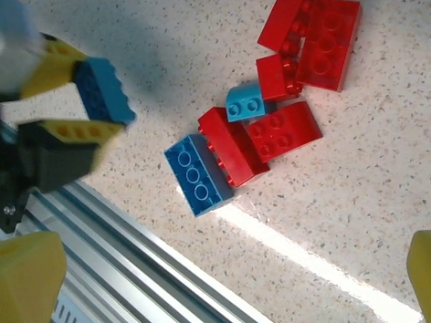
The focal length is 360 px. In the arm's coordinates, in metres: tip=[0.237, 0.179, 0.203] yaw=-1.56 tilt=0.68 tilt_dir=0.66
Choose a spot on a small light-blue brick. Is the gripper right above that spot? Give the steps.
Small light-blue brick: at (247, 101)
Where the gripper would land: (349, 176)
Error right in the picture ≈ -0.069 m
Error up in the picture ≈ 0.057 m
Picture right, in the arm's axes = (cos(yaw), sin(yaw)) = (cos(-1.56), sin(-1.56)) = (0.011, -1.000)
Picture up, in the arm's axes = (-sin(yaw), cos(yaw)) = (1.000, 0.011)
Move = error right × picture right + error up × picture up = -0.069 × (0.011, -1.000) + 0.057 × (1.000, 0.011) = (0.056, 0.070) m
Goal = tip + move = (0.237, 0.179) + (0.056, 0.070) = (0.293, 0.249) m
Distance to move = √(0.056² + 0.070²) = 0.090 m
Lined up (within 0.02 m)? 0.090 ≥ 0.02, so no
